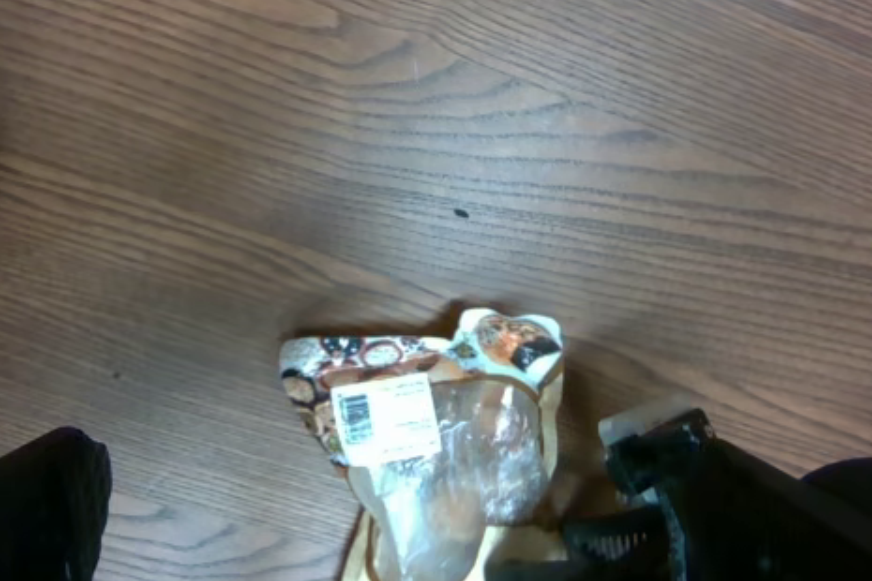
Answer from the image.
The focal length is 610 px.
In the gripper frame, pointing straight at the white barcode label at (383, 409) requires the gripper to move down.
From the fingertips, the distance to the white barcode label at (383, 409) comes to 22 cm.
